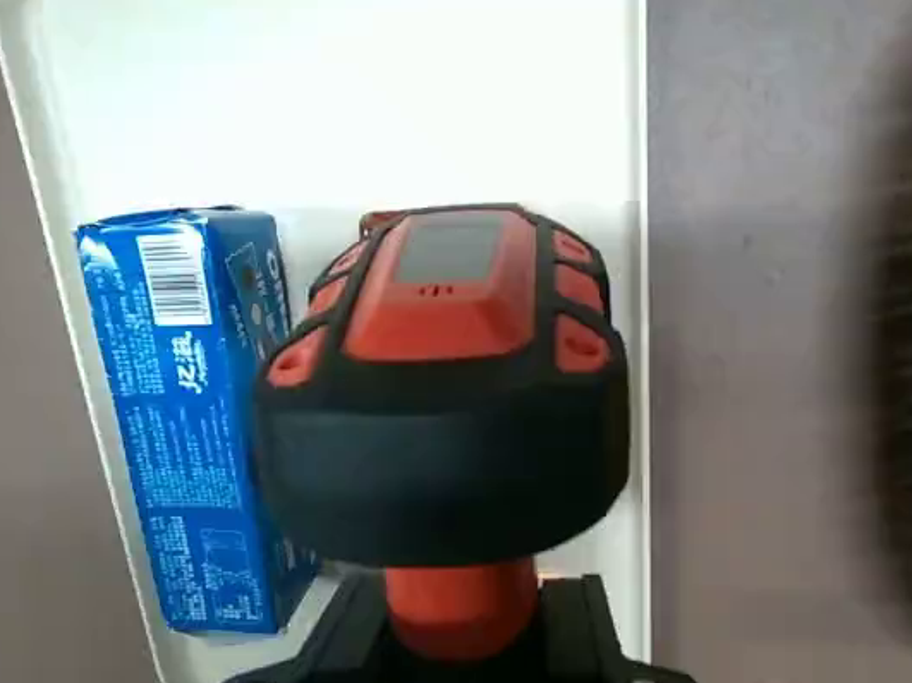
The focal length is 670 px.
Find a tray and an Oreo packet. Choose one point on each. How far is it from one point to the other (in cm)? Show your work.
Tray: pixel (354, 84), depth ≈ 27.0 cm
Oreo packet: pixel (176, 419), depth ≈ 26.1 cm
Difference in the image plane ≈ 15.3 cm
Depth difference = 27.0 - 26.1 = 0.9 cm
Straight-line distance = √(difference in the image plane² + depth difference²) = √(15.3² + 0.9²) = 15.3 cm
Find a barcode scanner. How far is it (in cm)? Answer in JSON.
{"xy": [450, 393], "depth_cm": 8.2}
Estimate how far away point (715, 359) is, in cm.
28.3
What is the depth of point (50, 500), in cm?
35.0
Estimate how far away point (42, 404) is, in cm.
33.4
